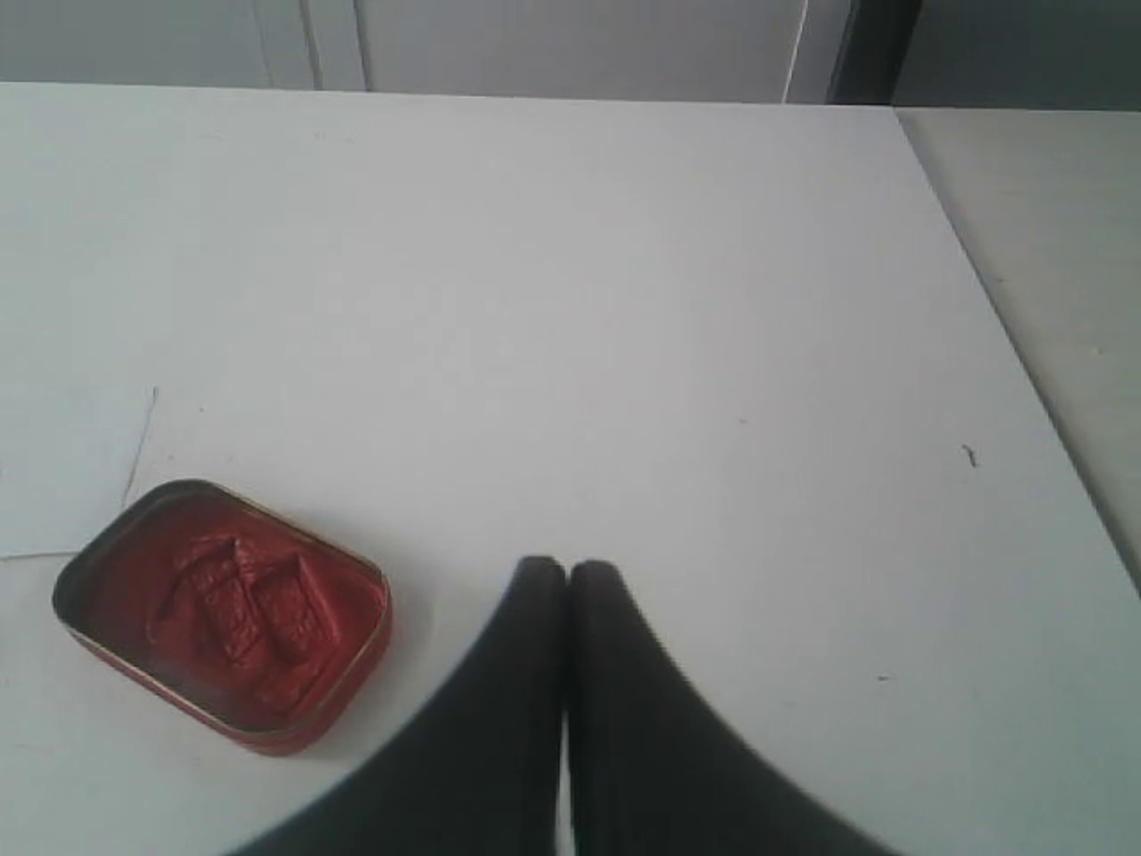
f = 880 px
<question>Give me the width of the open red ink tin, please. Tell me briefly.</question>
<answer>Something like 86 mm.</answer>
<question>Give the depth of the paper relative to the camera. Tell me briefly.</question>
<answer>The camera is 440 mm from the paper.</answer>
